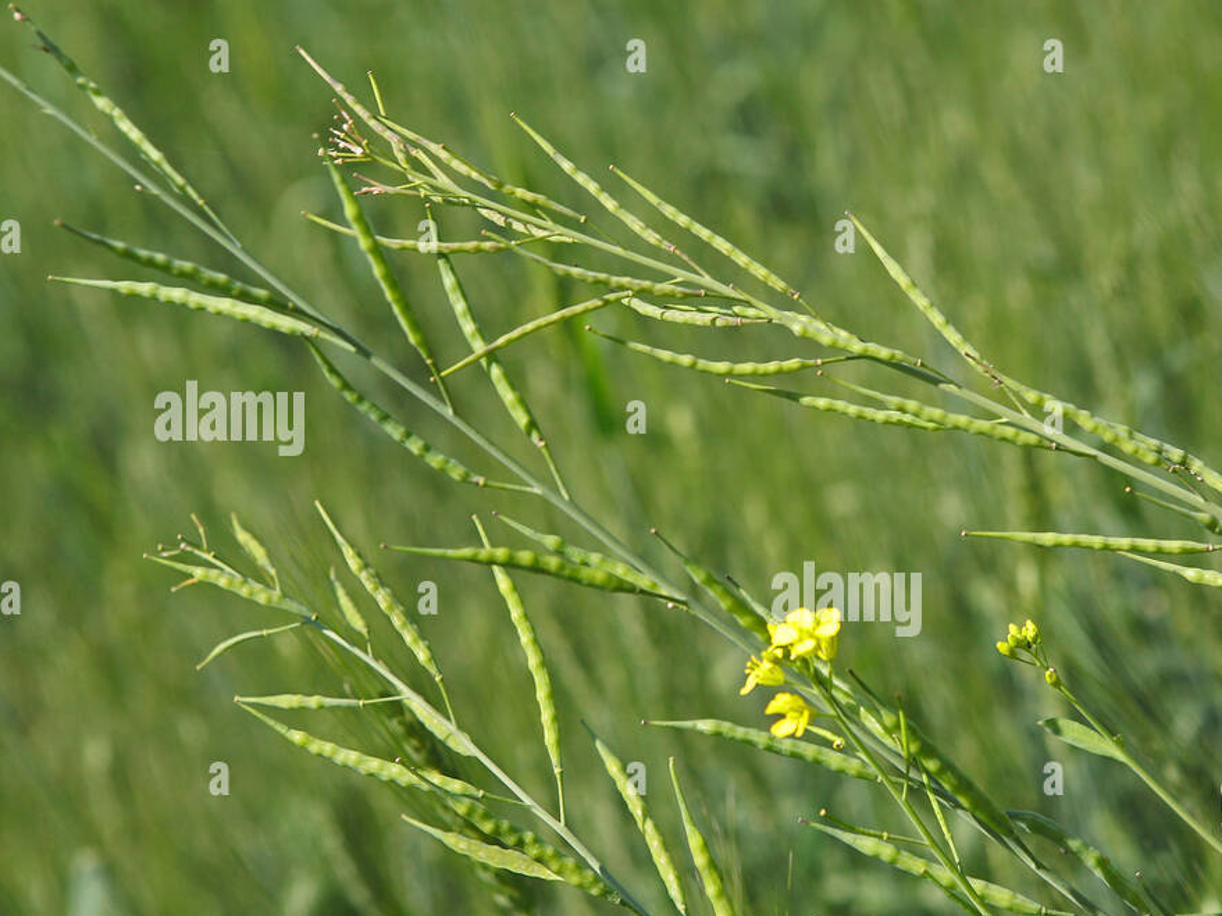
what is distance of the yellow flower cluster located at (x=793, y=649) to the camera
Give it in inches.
13.0 in
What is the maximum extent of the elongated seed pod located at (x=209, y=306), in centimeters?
5.3 cm
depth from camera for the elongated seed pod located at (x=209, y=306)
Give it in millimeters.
352 mm
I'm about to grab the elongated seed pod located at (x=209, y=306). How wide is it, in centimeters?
0.3 cm
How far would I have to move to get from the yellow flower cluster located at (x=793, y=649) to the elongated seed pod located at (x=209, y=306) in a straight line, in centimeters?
12.4 cm
